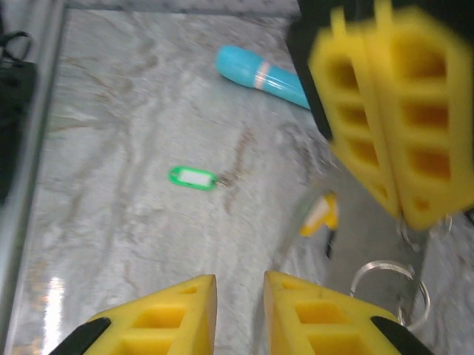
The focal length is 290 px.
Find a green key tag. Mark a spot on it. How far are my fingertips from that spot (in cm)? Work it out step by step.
Where the fingertips would meet: at (241, 287), depth ≈ 9.3 cm
Green key tag: at (193, 177), depth ≈ 29.1 cm
Ahead = object depth − fingertip depth = 29.1 − 9.3 = 19.8 cm
Right of the fingertips ≈ -4.6 cm
Down from the fingertips ≈ -3.5 cm
Distance = √(ahead² + right² + down²) = √(19.8² + (-4.6)² + (-3.5)²) = 20.6 cm
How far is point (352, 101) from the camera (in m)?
0.073
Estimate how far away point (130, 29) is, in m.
0.457
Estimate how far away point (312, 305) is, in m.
0.072
